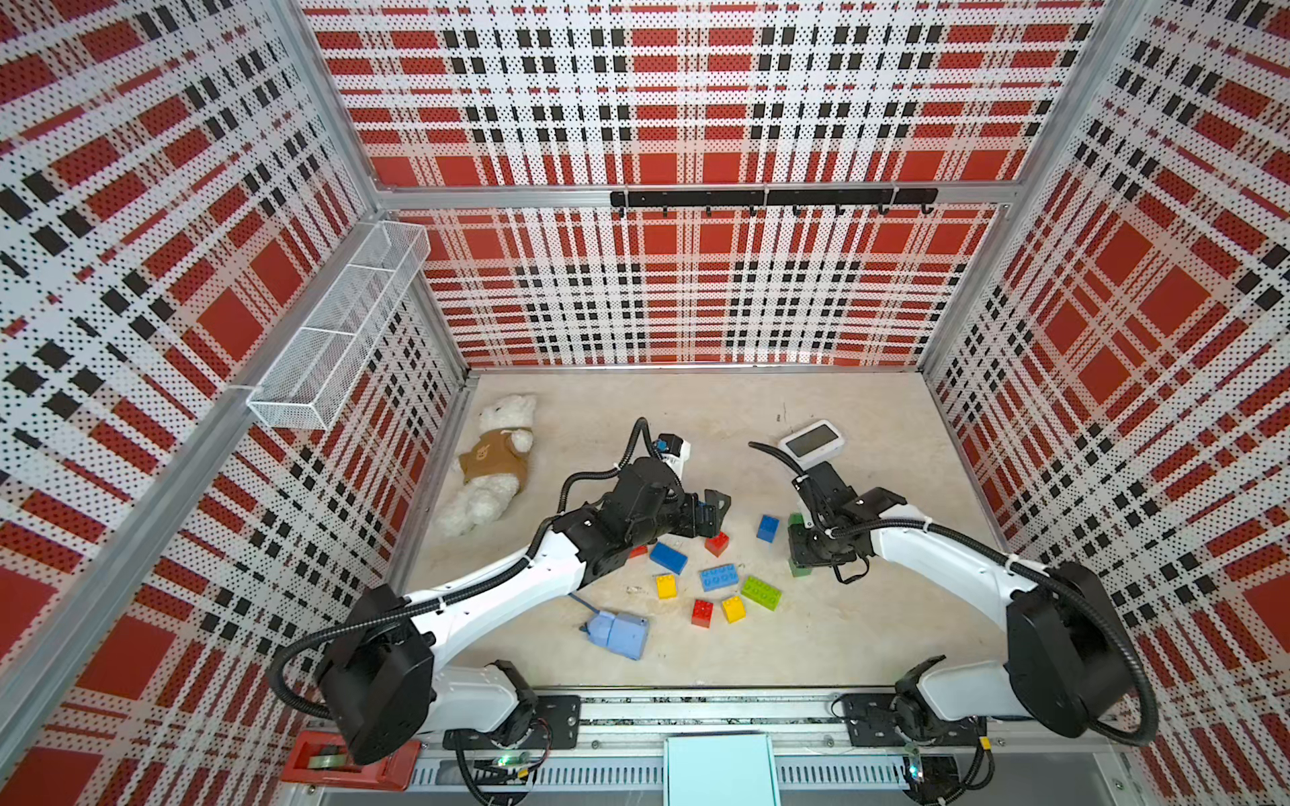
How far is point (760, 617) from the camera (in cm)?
85.6
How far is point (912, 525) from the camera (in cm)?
56.3
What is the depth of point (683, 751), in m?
0.691
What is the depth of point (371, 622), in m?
0.412
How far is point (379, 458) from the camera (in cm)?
94.6
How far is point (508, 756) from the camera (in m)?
0.723
